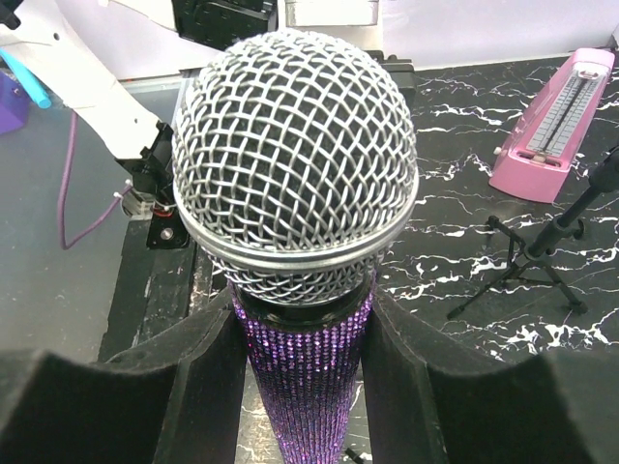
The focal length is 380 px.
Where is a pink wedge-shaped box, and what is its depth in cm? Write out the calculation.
Location: (538, 152)
Endpoints: (516, 196), (581, 48)
Size in pixels = √((581 - 516)² + (196 - 48)²) = 162 px
Actual size ≈ 20.5 cm
Distance from the camera = focal length × actual size / size in pixels = 380 × 20.5 / 162 = 48.1 cm
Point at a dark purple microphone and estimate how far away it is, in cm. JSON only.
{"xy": [297, 178], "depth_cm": 6.7}
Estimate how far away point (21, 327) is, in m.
0.575
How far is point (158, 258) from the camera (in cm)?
59.9
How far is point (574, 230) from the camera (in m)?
0.363
